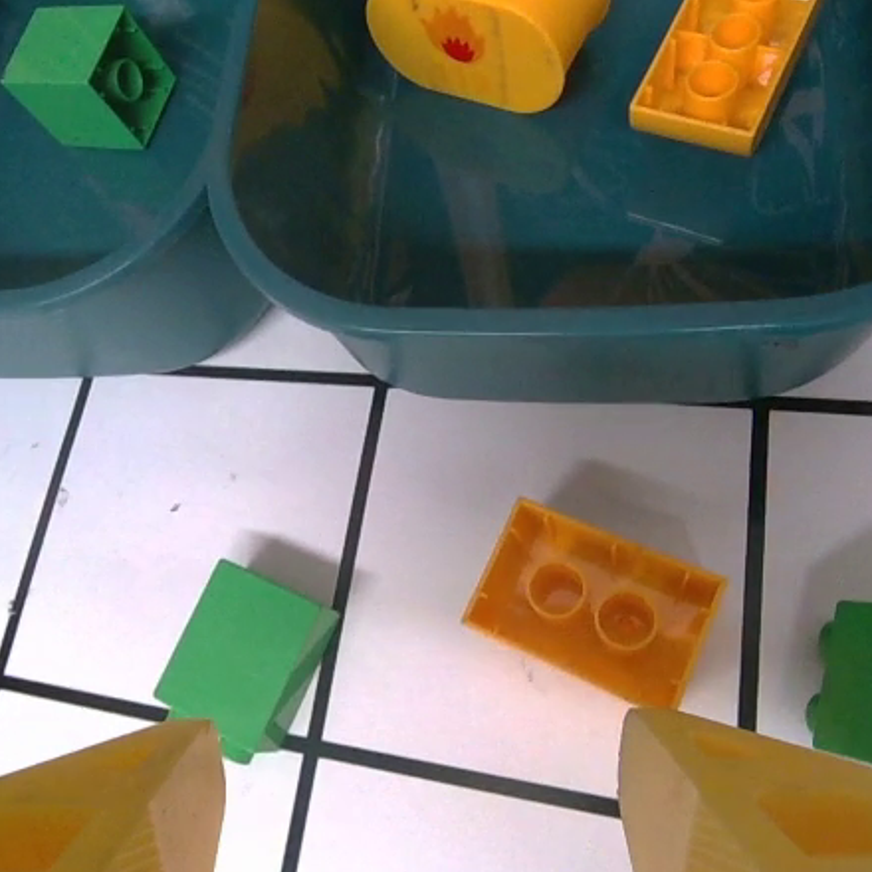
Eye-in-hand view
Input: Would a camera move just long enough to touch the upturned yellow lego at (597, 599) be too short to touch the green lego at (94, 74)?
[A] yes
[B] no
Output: [A]
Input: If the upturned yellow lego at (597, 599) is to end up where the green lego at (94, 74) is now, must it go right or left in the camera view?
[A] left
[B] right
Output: [A]
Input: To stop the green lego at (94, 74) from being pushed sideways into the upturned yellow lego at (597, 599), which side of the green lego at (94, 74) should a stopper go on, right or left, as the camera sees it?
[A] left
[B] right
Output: [B]
